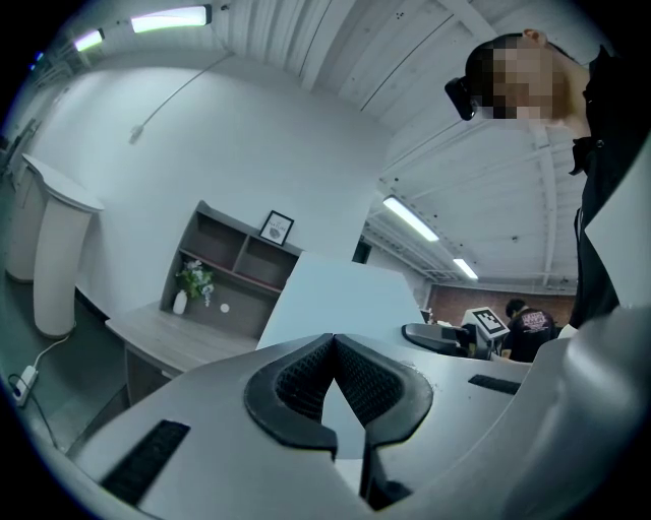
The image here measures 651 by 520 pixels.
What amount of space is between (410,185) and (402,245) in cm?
213.9

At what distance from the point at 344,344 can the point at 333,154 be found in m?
1.293

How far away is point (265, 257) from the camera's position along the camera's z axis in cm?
87.2

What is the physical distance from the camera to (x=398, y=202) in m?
1.810

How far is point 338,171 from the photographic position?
3.511 feet

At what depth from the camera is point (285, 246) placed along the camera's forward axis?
919 millimetres

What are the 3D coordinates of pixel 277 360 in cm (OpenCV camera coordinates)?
(-2.7, 5.3, 6.9)

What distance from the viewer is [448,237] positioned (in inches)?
107.84

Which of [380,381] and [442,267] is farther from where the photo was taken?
[442,267]

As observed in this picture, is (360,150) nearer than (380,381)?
No

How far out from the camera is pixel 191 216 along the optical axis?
1.972ft

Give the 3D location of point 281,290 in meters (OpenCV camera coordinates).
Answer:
(-0.253, 0.171, 0.781)

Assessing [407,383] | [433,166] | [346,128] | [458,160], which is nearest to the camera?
[407,383]

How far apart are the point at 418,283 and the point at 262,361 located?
604.2cm

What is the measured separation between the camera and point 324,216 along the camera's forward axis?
102.5 centimetres

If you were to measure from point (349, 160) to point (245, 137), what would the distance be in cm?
79.2

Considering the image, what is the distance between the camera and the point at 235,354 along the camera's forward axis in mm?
581
